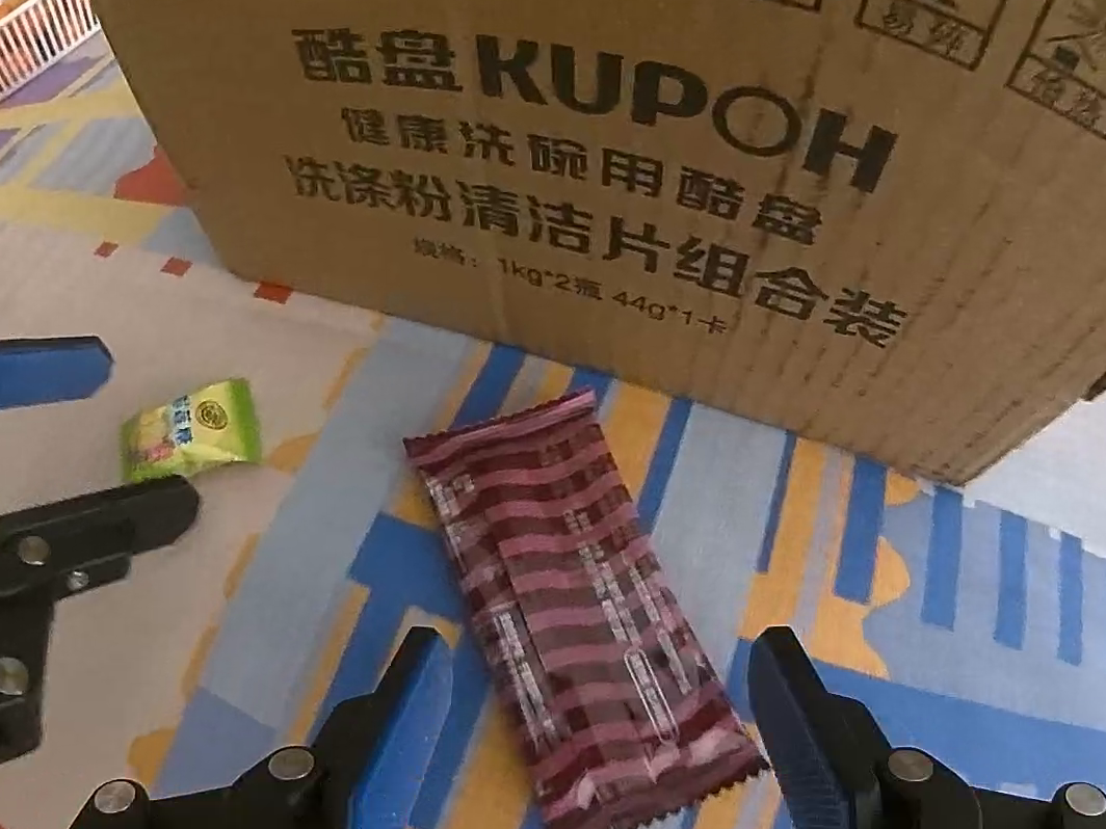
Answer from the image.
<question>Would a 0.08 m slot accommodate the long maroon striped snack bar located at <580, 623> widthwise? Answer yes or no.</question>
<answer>yes</answer>
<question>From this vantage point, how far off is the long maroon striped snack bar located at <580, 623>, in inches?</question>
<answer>5.0 in</answer>
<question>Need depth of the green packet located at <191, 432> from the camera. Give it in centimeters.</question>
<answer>13.8 cm</answer>
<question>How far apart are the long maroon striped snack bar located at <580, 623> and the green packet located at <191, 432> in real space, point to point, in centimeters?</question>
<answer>10.8 cm</answer>
